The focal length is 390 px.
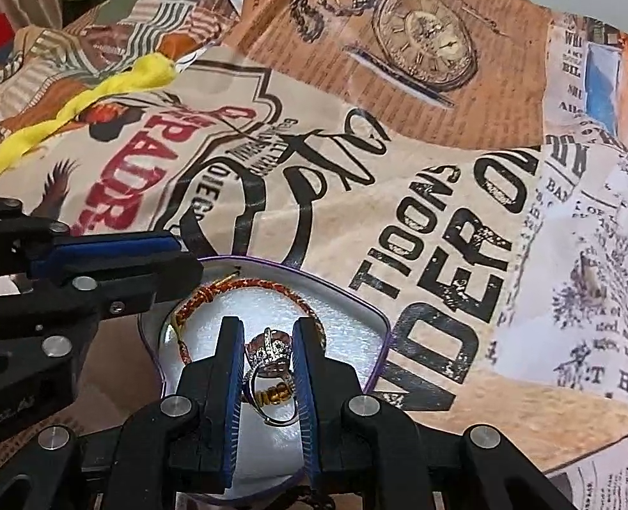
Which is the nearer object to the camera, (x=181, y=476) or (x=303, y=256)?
(x=181, y=476)

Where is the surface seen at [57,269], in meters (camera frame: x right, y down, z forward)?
(-0.082, 0.006, 0.109)

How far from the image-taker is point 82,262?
0.111 m

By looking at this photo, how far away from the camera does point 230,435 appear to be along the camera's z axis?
0.250ft

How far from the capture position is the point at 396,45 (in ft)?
1.194

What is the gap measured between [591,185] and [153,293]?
280 millimetres

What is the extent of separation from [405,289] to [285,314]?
0.062m

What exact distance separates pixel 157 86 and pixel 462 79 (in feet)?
1.114

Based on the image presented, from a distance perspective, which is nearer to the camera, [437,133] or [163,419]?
[163,419]

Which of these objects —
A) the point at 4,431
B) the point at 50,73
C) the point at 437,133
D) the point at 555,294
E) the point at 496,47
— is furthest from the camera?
the point at 50,73

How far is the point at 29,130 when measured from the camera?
1.021 feet

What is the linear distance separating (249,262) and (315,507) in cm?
10.6

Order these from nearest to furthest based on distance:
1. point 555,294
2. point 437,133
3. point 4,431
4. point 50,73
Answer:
point 4,431, point 555,294, point 437,133, point 50,73

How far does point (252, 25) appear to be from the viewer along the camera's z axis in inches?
14.14

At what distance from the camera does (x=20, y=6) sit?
1.032 m

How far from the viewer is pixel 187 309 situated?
15.8 cm

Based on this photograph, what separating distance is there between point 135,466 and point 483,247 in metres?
0.194

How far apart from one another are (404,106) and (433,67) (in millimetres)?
69

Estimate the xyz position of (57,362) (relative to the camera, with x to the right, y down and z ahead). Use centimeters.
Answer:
(-5.6, 2.5, 7.2)

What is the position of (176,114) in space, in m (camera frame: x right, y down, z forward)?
(-0.097, -0.101, 0.258)

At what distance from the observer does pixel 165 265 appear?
12.6 centimetres

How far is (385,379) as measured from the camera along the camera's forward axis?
169 mm

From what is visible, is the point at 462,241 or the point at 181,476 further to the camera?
the point at 462,241
